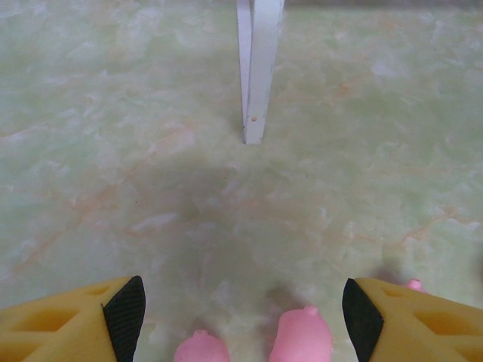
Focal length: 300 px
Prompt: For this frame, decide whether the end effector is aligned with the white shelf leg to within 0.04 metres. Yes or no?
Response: No.

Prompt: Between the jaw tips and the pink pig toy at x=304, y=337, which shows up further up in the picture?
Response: The jaw tips.

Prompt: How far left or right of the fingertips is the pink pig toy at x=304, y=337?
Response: 0.030 metres to the right.

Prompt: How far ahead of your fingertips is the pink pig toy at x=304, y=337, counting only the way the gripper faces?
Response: 0.023 metres.

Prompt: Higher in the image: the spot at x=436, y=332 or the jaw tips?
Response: The jaw tips.

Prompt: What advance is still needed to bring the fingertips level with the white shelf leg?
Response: 0.071 metres.

